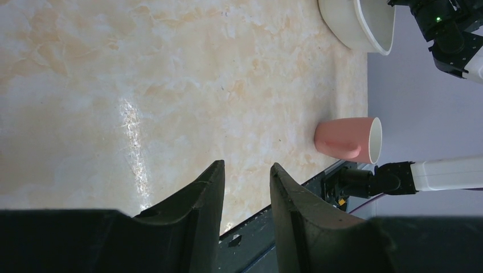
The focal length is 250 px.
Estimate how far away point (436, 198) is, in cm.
72.5
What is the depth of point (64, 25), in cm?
17.4
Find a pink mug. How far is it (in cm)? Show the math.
Pixel: (347, 139)
Edge pixels: (314, 140), (381, 140)
Apparent span = 381 − 314 = 67 px
Real span ≈ 12.2 cm
Distance from the camera = focal length × real span / apparent span = 250 × 12.2 / 67 = 45.5 cm
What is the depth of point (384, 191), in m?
0.49
